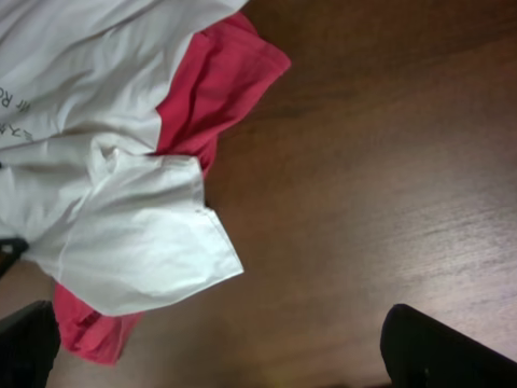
Horizontally speaking, is the white cloth at column 9, row 73 right of the tool tip?
A. No
B. Yes
Answer:
A
Tell me the horizontal and vertical moves to align the end effector with the red garment at column 234, row 65.
A. right 1.2 centimeters, up 4.4 centimeters
B. right 1.2 centimeters, down 4.4 centimeters
Answer:
A
How far is the red garment at column 234, row 65 in front of your fingers, counting only the direction they point?
A. 27.6 centimeters
B. 16.9 centimeters
Answer:
A
